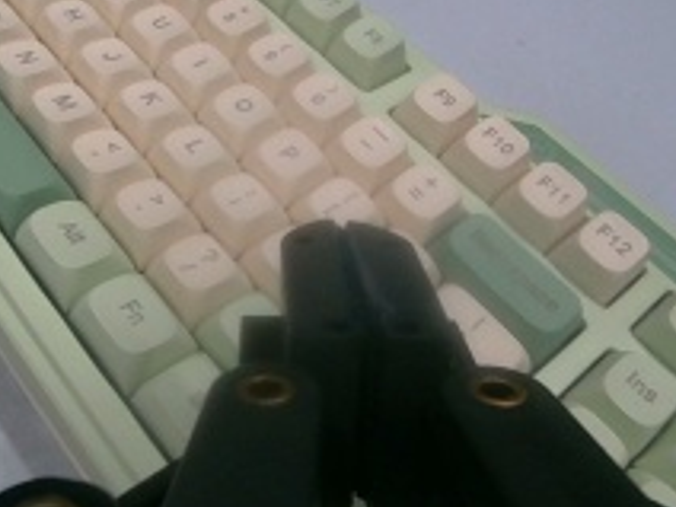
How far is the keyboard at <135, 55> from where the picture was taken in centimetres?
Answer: Roughly 18.1 cm from the viewpoint.
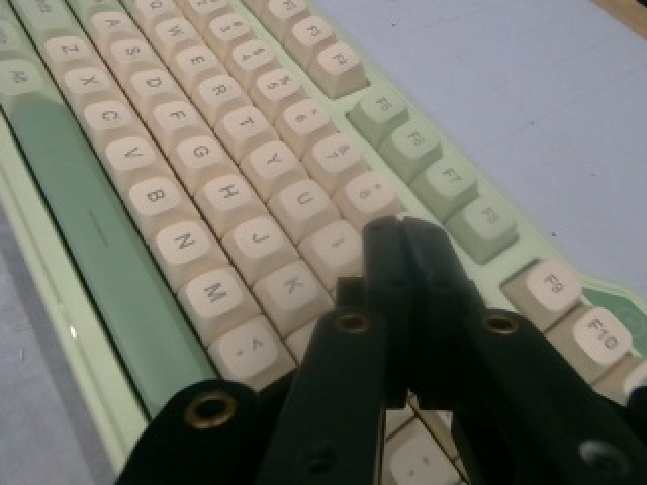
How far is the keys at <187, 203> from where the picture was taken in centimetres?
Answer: Roughly 13.9 cm from the viewpoint.
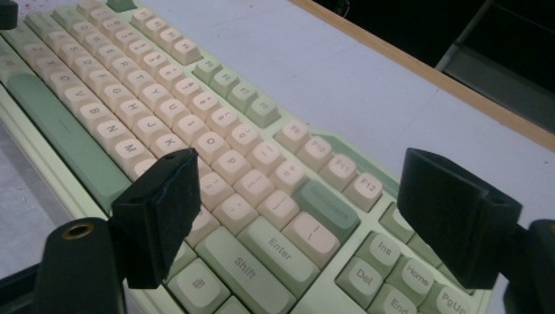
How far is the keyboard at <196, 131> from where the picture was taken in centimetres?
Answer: Roughly 17.5 cm from the viewpoint.
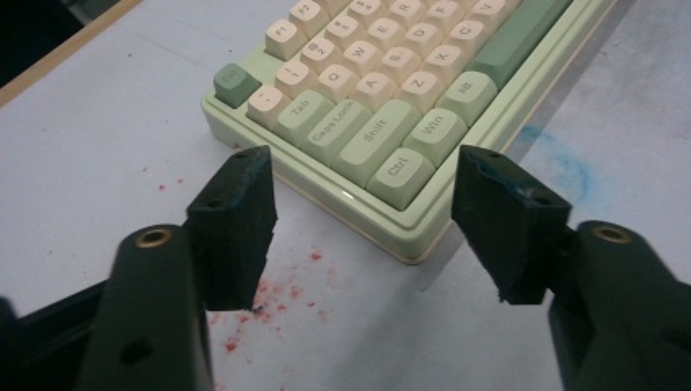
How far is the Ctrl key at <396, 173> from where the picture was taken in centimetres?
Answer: Roughly 13.4 cm from the viewpoint.
